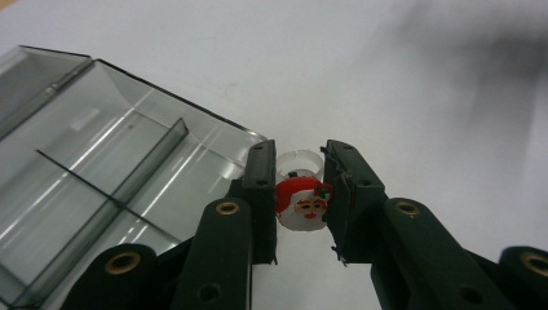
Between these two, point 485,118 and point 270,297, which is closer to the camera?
point 270,297

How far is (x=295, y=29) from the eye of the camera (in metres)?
0.252

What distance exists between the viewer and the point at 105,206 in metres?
0.150

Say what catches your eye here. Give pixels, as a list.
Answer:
- small Santa ring (303,203)

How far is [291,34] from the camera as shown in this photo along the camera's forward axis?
0.816ft

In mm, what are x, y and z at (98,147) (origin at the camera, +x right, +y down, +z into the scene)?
(-119, -5, 190)

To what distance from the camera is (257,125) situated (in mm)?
200

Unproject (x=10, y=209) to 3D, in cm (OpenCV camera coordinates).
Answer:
(-15.8, 3.3, 16.7)

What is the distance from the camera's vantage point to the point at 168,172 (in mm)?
179

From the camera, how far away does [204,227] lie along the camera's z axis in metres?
0.062

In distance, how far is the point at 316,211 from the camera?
0.085 m

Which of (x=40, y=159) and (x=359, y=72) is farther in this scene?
(x=359, y=72)

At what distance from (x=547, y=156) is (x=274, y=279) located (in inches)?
7.77

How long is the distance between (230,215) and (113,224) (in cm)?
12.5

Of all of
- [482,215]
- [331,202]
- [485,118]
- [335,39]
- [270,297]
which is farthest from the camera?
[335,39]

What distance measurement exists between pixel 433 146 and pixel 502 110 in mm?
67

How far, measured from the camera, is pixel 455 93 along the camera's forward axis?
214 mm

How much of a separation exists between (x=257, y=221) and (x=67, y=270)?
0.431ft
